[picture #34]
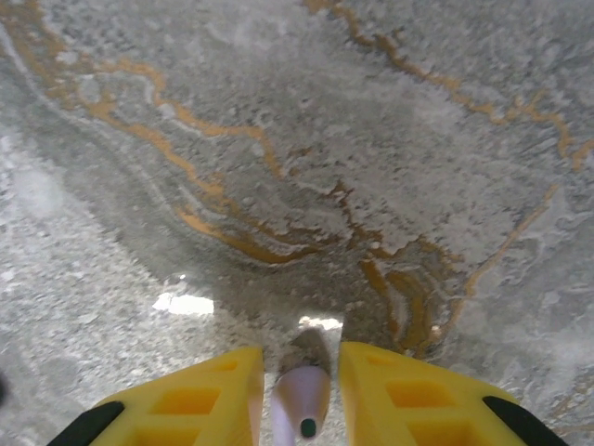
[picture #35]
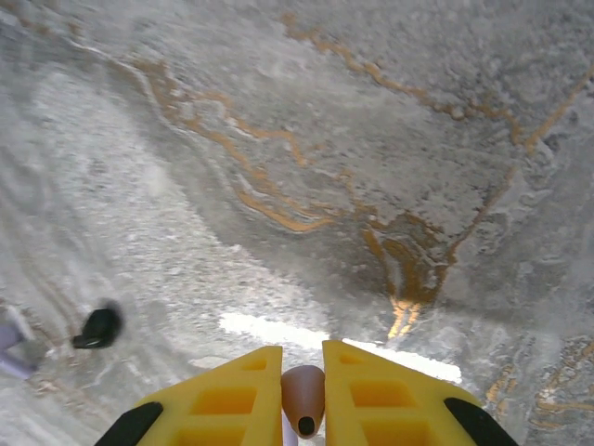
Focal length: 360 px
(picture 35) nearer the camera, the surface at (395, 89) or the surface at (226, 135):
The surface at (395, 89)
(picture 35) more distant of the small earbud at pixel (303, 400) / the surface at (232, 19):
The surface at (232, 19)
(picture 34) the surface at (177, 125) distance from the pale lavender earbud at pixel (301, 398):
0.068 m
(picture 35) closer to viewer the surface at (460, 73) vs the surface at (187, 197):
The surface at (460, 73)
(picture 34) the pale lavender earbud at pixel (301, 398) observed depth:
0.086 m
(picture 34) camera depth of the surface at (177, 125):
0.076 m
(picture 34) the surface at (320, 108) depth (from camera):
0.072 m
